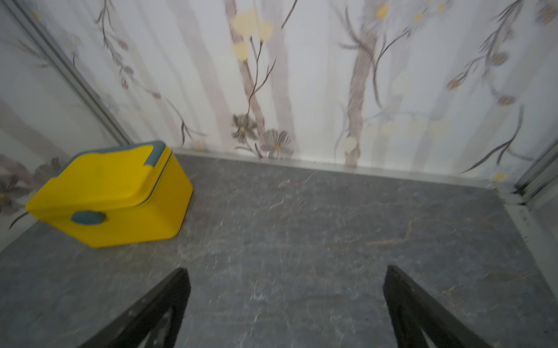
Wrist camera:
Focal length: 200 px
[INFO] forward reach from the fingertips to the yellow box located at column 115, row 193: 232 millimetres
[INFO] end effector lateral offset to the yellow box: 301 millimetres left
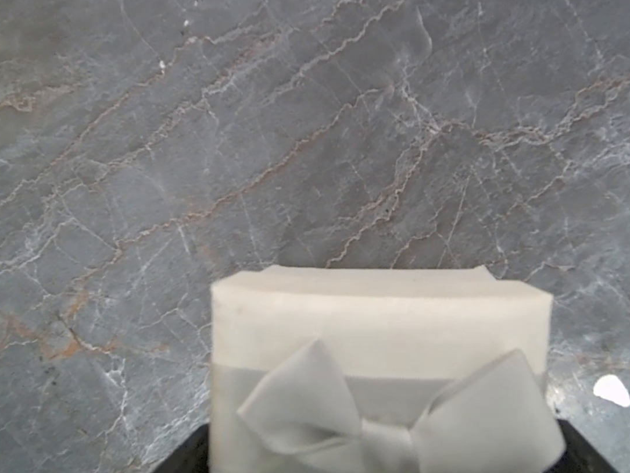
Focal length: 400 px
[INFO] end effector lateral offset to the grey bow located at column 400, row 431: 5 millimetres right
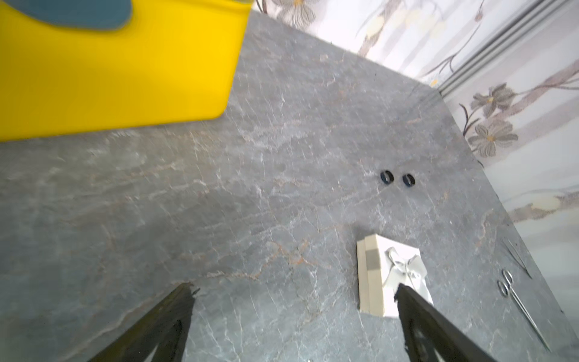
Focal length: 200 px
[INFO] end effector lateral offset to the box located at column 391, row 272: 101 millimetres right
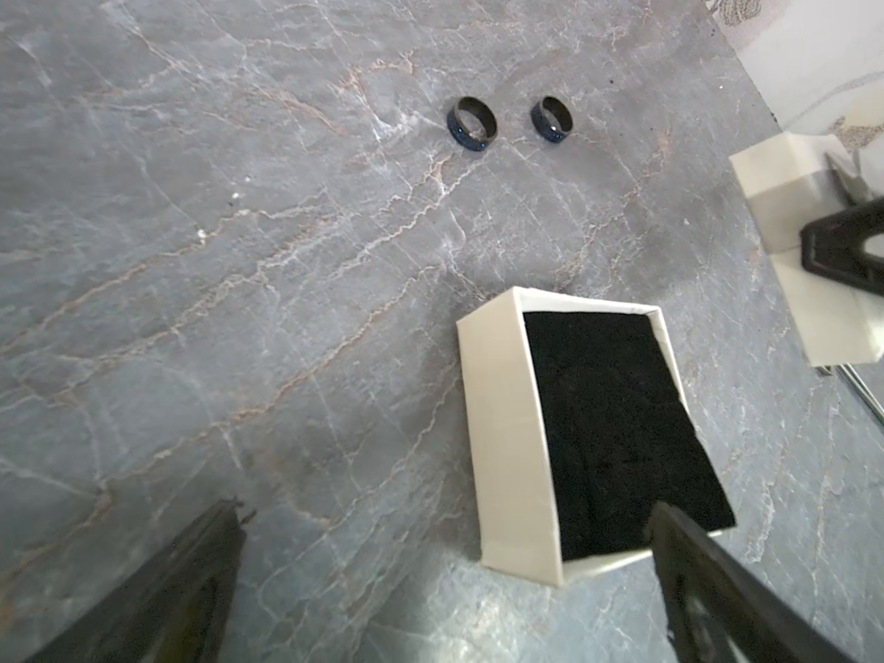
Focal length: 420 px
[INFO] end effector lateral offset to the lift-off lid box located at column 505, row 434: 19 millimetres right
